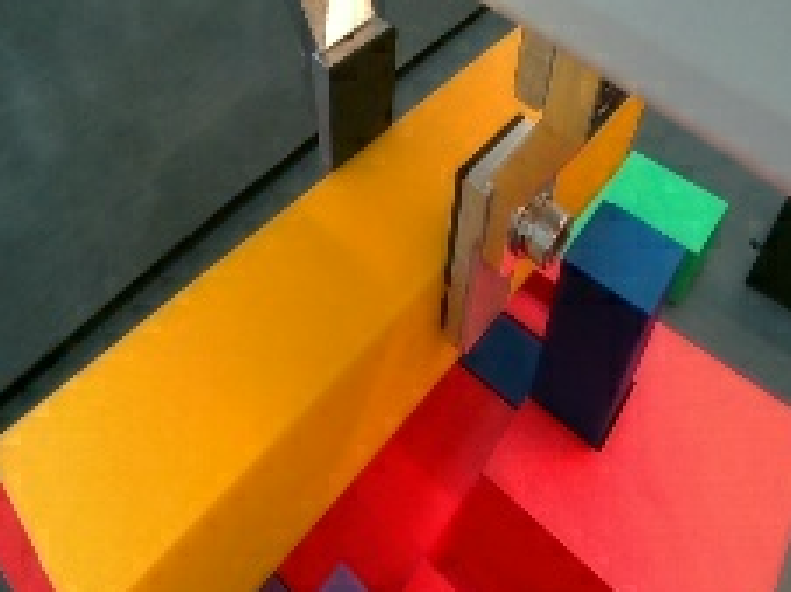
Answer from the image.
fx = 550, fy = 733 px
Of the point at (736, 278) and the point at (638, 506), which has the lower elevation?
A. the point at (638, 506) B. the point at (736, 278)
B.
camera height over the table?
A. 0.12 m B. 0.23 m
B.
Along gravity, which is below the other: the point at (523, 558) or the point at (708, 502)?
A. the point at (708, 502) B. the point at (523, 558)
B.
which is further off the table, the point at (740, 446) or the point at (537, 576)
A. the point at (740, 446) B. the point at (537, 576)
A.
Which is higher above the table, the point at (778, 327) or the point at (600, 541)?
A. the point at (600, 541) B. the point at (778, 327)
A.
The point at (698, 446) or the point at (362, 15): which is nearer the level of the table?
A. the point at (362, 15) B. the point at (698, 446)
B.
